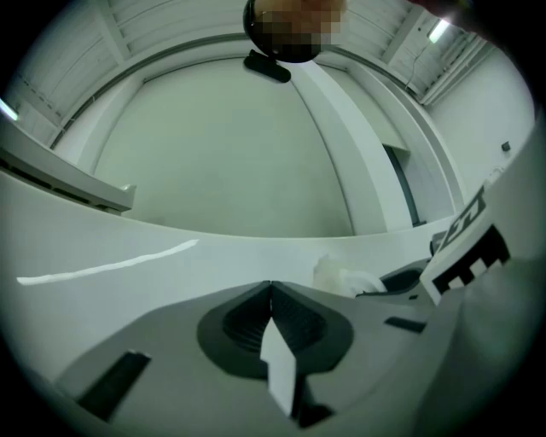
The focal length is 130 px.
**How far is the point at (304, 154) from me, looking through this camera? Round it. Don't use digits.**
Sixty-one centimetres

**Give the pixel coordinates of a grey wall panel. Write unknown for anything that's not in the picture.**
(222, 153)

